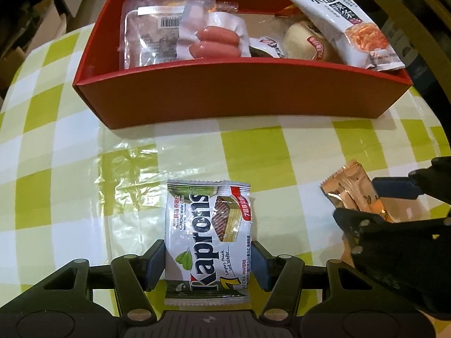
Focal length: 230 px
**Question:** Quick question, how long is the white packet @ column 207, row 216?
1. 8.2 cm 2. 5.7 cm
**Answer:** 1

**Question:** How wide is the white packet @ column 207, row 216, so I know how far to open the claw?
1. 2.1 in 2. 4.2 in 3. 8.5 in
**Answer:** 1

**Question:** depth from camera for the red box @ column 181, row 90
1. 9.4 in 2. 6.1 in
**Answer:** 2

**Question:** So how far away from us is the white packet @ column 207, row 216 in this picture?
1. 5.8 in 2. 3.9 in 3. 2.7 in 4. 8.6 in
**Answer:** 1

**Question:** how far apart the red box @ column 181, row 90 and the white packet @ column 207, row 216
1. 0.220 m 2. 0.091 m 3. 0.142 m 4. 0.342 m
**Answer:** 2

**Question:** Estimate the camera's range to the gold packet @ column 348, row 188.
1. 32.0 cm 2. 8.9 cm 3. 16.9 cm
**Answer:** 3

